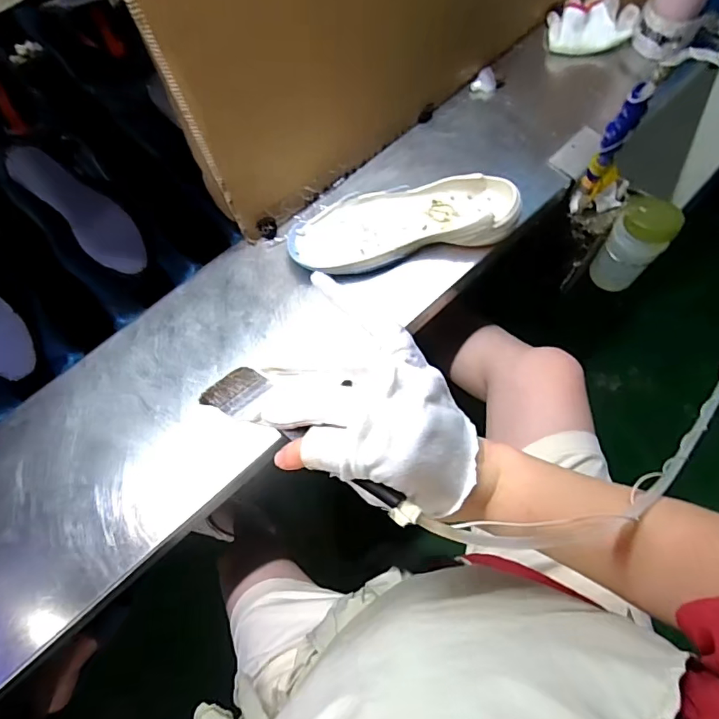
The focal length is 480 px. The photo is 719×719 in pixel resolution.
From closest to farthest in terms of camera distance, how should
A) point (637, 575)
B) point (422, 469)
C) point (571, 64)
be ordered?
point (422, 469)
point (637, 575)
point (571, 64)

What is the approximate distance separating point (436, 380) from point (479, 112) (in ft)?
1.937

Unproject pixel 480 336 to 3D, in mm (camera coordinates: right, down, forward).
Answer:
(178, -33, 710)

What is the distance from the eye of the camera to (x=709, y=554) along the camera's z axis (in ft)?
0.883

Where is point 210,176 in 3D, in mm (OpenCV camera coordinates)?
(-160, -197, 519)

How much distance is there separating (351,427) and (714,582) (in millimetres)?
221

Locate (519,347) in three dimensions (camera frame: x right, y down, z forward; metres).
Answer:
(0.217, -0.016, 0.656)

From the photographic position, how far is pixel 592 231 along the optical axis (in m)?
0.698

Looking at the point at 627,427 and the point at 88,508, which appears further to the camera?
the point at 627,427

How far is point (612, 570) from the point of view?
283 millimetres

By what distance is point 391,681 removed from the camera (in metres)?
0.212

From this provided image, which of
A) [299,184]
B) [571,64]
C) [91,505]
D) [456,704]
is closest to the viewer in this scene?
[456,704]

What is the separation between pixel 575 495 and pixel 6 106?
3.202 ft

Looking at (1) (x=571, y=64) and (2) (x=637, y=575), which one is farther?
(1) (x=571, y=64)

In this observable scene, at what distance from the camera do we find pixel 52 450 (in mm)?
541

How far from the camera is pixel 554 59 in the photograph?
76.5cm

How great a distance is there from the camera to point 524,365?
0.612 meters

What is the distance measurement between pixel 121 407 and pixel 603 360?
4.202ft

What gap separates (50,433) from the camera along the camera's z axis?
0.550 metres

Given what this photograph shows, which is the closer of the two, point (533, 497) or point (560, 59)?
point (533, 497)

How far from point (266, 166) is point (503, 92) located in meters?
0.404

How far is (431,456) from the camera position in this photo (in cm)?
25.6

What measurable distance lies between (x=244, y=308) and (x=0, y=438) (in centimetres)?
31.2
